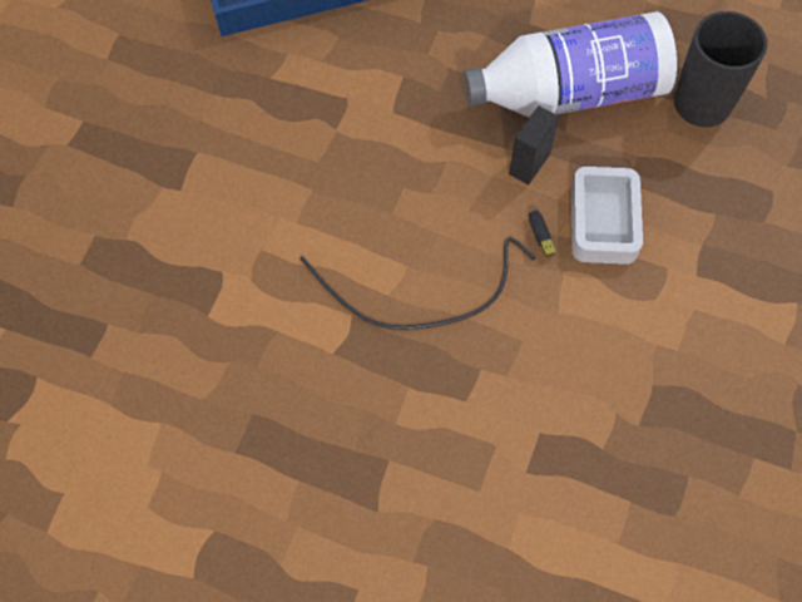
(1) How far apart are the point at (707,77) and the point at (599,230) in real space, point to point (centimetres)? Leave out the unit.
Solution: 14.5
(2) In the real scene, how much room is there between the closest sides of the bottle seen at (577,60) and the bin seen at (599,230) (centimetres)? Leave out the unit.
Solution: 5.3
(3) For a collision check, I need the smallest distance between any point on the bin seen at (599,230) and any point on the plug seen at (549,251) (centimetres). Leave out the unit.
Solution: 1.5
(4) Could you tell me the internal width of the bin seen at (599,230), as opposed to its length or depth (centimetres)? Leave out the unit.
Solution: 3.7
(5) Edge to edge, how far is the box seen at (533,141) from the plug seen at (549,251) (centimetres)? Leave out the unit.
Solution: 2.8
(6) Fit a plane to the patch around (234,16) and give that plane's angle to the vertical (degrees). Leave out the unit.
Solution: 1
